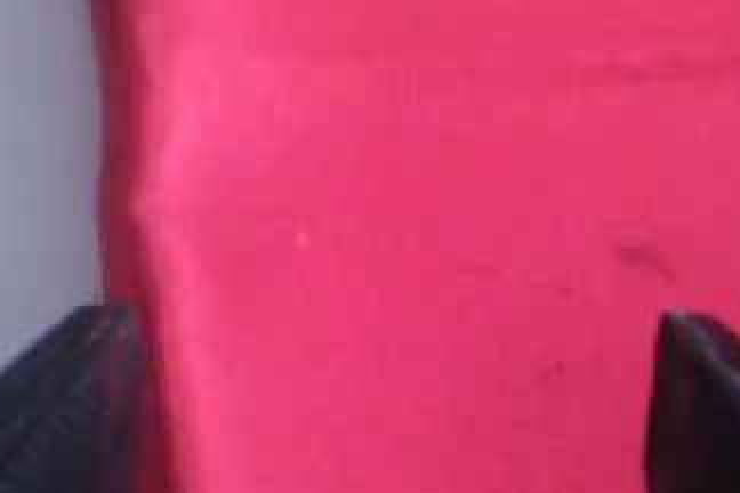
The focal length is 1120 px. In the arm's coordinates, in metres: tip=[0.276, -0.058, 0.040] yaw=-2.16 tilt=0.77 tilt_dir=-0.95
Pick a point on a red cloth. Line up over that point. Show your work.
Red cloth: pixel (435, 71)
Spot straight below the gripper: (280, 425)
Error right in the image: about 0.028 m
Error up in the image: about 0.064 m
Image right, in the arm's axes = (cos(yaw), sin(yaw)) = (cos(-2.16), sin(-2.16)) = (-0.556, -0.831)
Image up, in the arm's axes = (-sin(yaw), cos(yaw)) = (0.831, -0.556)
Move = error right * image right + error up * image up = 0.028 * (-0.556, -0.831) + 0.064 * (0.831, -0.556) = (0.038, -0.059) m
Goal = tip + move = (0.276, -0.058) + (0.038, -0.059) = (0.314, -0.117) m
Length of the move = sqrt(0.038^2 + (-0.059)^2) = 0.070 m
Lined up already (within 0.02 m)? 0.070 >= 0.02, so no
